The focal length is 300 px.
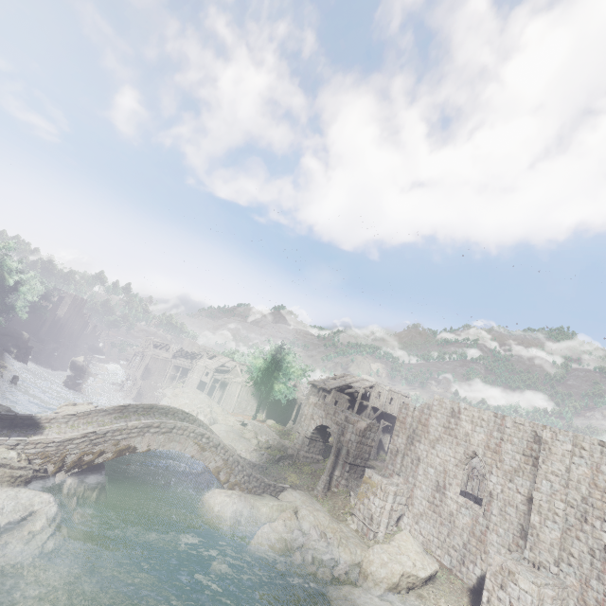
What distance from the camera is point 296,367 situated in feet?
159

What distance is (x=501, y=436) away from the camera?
62.0 feet

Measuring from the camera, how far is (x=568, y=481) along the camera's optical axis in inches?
618

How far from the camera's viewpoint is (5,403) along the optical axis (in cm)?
2434

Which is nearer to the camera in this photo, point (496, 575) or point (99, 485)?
point (496, 575)

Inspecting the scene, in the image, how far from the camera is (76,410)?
24953mm

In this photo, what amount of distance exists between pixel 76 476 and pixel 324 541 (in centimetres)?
1479

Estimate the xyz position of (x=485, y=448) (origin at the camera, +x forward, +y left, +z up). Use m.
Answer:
(19.30, -11.61, -9.26)

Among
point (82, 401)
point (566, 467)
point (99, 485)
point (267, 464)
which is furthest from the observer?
point (82, 401)

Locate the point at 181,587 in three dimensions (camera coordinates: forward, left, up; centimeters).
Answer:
(1334, 536, -1253)

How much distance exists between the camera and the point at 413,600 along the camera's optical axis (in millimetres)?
15602

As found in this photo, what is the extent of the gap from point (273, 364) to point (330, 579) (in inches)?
1280

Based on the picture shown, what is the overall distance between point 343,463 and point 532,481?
553 inches

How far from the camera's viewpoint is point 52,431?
1773 centimetres

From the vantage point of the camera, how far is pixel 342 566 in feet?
55.5

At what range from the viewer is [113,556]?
13.6m

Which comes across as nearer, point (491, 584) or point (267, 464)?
point (491, 584)

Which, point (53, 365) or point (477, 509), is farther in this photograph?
point (53, 365)

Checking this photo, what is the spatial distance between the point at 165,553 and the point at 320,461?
746 inches

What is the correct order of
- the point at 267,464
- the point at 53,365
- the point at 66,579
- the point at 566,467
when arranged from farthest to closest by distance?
the point at 53,365 → the point at 267,464 → the point at 566,467 → the point at 66,579

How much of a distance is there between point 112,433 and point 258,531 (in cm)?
1030

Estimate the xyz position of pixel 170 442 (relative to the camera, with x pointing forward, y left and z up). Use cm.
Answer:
(1897, 827, -874)

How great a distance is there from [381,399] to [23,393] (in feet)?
128
